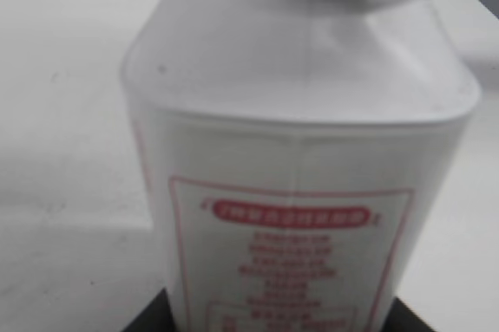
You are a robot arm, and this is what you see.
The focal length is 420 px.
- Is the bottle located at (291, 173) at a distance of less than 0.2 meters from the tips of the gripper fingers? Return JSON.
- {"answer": true}
